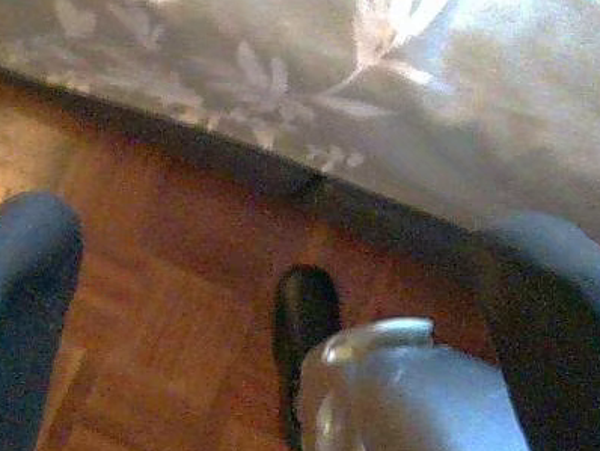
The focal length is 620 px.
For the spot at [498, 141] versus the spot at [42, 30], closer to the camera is the spot at [498, 141].
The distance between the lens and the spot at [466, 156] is 30.4 centimeters.
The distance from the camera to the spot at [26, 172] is 64.7 centimeters.
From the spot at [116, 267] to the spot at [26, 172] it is 14.7 centimeters.
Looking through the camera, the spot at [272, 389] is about 68.6 centimeters away.
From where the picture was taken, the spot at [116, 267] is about 65.8 centimeters away.
